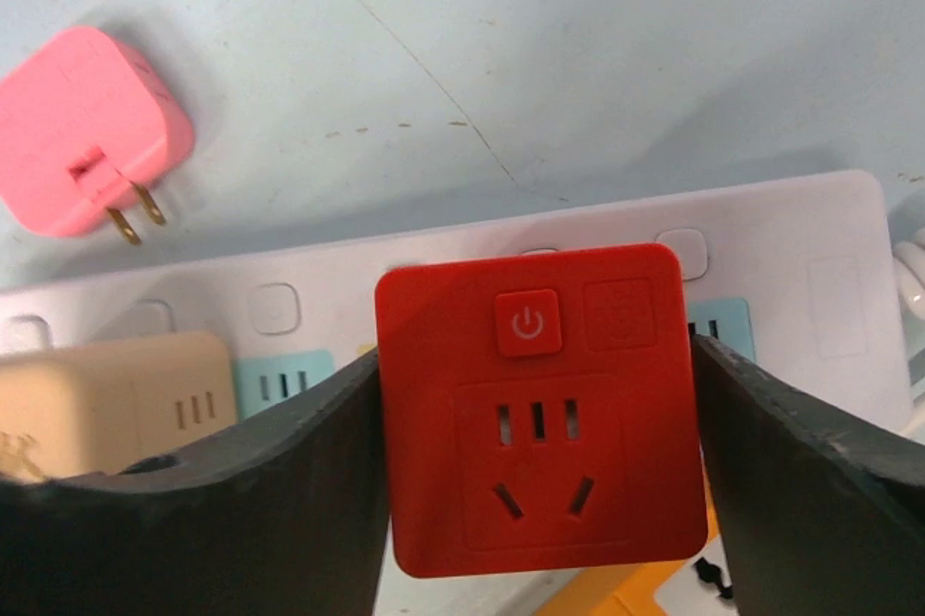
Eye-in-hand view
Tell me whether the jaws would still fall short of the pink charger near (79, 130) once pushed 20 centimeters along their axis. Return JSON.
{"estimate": false}
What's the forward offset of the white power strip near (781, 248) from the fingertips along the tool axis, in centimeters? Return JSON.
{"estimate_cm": 3.7}
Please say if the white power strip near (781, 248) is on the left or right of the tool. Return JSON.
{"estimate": "right"}
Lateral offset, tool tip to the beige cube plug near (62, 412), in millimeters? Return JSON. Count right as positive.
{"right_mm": -105}
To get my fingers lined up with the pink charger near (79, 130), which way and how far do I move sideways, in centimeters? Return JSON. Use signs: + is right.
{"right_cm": -16.3}
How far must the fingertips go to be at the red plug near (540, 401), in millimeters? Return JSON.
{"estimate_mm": 37}
